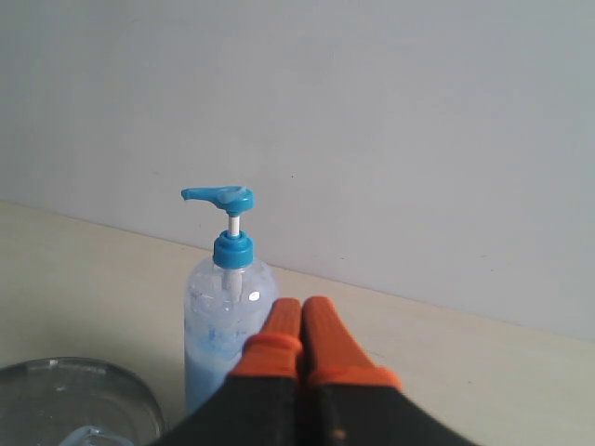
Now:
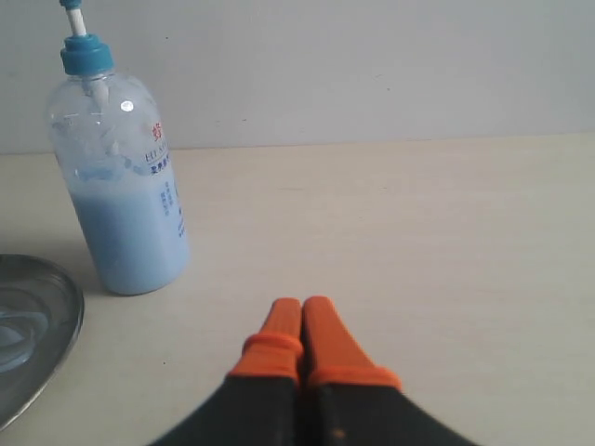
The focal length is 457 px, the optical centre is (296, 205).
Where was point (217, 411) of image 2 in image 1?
on the gripper
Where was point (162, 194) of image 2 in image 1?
hidden
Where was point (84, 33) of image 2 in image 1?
[237, 234]
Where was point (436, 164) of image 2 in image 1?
[526, 364]
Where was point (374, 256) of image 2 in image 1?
out of view
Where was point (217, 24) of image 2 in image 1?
[340, 178]
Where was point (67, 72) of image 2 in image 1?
[214, 261]
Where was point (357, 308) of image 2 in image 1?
out of view
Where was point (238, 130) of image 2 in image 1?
[334, 266]
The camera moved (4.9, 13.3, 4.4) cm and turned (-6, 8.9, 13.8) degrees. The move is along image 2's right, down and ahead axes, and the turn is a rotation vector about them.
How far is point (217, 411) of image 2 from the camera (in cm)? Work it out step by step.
Match in image 1: it moves with the camera, so can't triangulate
Depth: about 7.0 cm
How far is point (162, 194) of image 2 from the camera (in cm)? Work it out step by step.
Match in image 1: hidden, so can't triangulate
Depth: about 39.8 cm
